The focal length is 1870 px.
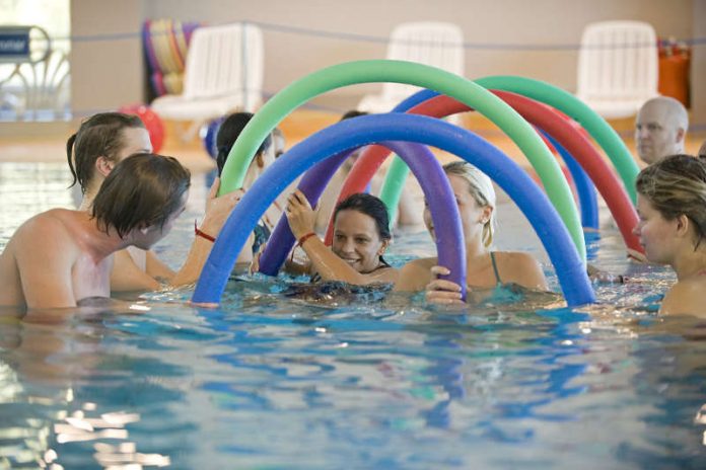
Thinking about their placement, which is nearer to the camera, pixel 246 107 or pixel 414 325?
pixel 414 325

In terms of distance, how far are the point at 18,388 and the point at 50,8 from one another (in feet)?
78.3

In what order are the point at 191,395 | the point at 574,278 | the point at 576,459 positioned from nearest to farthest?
the point at 576,459, the point at 191,395, the point at 574,278

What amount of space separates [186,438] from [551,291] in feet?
11.0

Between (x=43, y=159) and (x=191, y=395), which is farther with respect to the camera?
(x=43, y=159)

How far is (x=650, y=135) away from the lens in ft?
39.7

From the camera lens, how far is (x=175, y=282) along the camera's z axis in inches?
324

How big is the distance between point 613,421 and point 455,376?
832 mm

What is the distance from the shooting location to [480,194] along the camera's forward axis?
807 centimetres

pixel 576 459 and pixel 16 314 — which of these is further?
pixel 16 314

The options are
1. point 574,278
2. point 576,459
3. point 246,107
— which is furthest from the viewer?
point 246,107

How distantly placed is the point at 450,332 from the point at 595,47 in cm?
1792

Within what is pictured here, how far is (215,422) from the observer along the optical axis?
5313 mm

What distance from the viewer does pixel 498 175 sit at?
7.01 meters

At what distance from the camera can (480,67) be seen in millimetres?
27175

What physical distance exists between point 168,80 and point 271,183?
19.7m

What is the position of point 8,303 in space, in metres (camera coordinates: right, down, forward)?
(-1.35, 0.27, 7.35)

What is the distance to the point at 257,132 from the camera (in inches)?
326

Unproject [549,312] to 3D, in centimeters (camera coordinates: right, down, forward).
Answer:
(79, 31, 749)

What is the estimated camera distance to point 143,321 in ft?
24.2

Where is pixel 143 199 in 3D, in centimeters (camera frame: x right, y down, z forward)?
(-76, -13, 677)

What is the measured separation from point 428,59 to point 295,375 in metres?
18.8

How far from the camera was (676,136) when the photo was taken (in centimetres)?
1219
